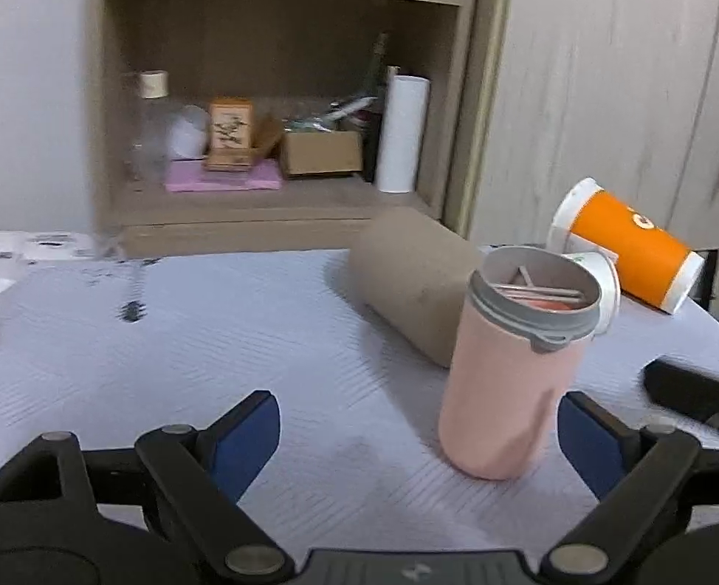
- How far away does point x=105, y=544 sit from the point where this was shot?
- 61 millimetres
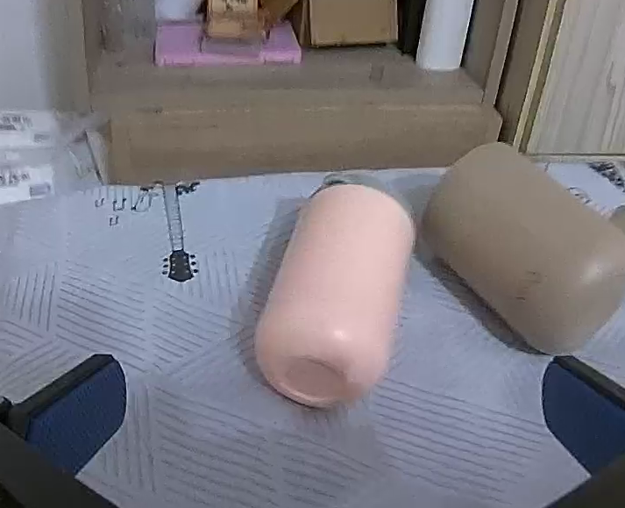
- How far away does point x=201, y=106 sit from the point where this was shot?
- 681 millimetres
